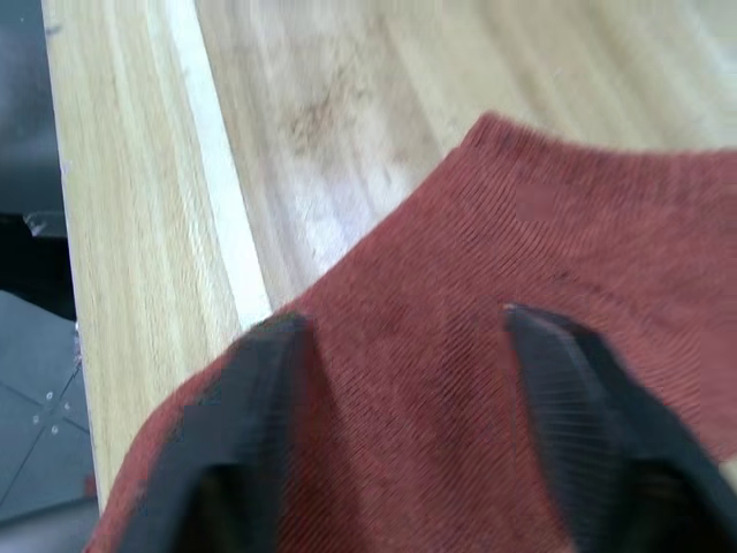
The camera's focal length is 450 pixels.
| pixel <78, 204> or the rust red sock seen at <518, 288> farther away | pixel <78, 204> |
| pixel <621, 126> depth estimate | 13.4 centimeters |
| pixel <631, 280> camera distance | 11.3 centimeters |
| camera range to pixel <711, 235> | 12.2 centimeters |
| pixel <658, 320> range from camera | 10.4 centimeters |
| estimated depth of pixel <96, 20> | 16.2 centimeters |
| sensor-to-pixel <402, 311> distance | 11.1 centimeters |
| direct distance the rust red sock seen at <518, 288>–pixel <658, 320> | 3.2 centimeters |
